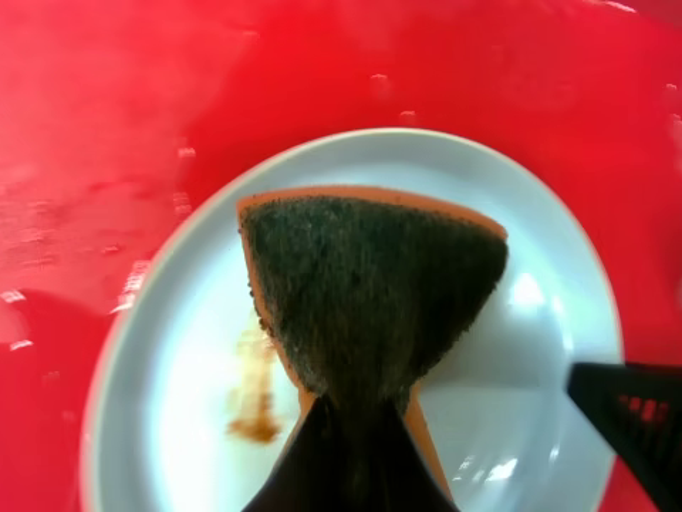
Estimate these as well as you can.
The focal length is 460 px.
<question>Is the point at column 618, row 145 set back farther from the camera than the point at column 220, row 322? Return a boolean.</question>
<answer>true</answer>
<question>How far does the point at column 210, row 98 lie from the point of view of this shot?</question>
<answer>~143 millimeters</answer>
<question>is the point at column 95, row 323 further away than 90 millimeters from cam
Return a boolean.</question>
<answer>true</answer>
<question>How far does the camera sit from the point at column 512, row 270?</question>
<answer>~179 millimeters</answer>
